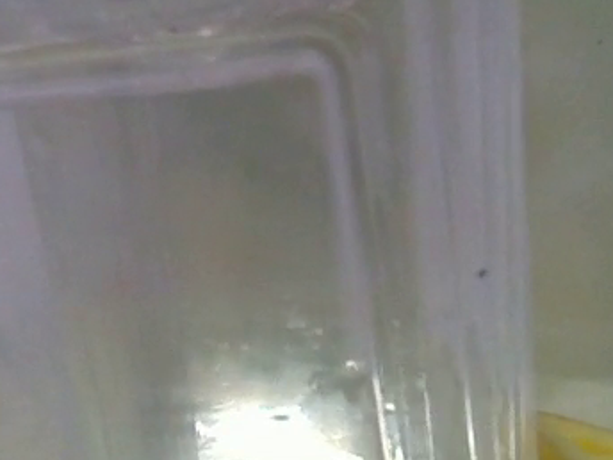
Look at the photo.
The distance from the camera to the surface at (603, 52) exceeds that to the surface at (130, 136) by 0.03m.
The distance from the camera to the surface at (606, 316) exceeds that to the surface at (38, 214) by 0.04m.
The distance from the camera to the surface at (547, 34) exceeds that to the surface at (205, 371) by 0.02m.
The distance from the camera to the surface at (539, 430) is 0.09m.
